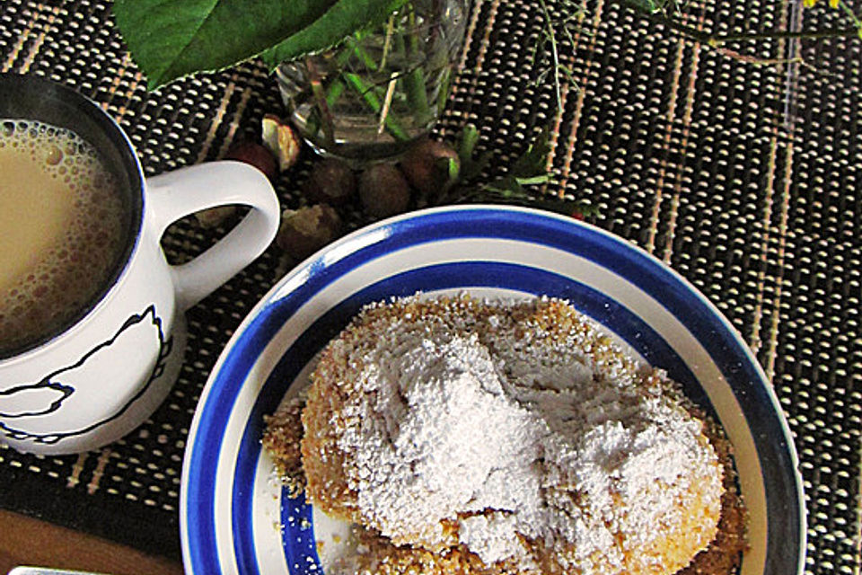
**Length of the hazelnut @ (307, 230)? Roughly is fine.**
1 in

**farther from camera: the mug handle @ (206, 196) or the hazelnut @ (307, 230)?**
the hazelnut

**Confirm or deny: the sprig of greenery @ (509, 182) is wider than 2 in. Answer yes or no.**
no

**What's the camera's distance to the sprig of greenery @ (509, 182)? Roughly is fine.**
19 in

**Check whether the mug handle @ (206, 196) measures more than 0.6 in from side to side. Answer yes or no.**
yes

